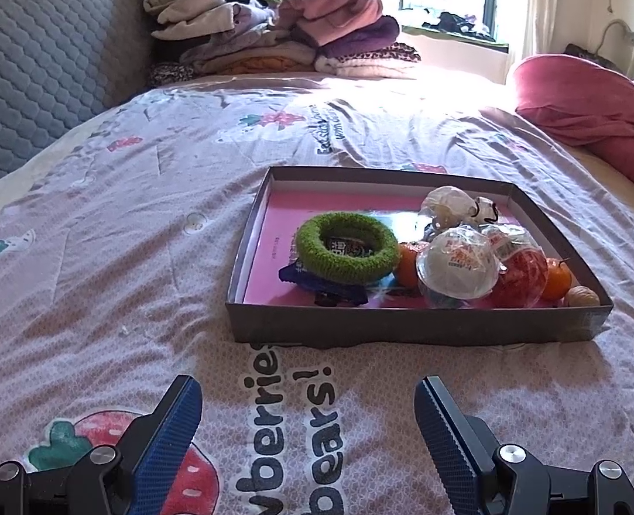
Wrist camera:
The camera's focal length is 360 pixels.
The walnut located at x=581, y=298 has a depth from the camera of 0.226 m.
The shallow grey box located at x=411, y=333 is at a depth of 0.223 m.
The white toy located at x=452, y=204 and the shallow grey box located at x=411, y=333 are 0.136 m apart.
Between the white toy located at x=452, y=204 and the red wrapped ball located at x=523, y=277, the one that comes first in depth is the red wrapped ball.
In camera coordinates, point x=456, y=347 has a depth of 0.227 m.
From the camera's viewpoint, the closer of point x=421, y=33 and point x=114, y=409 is point x=114, y=409.
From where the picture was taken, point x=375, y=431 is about 0.174 m away.
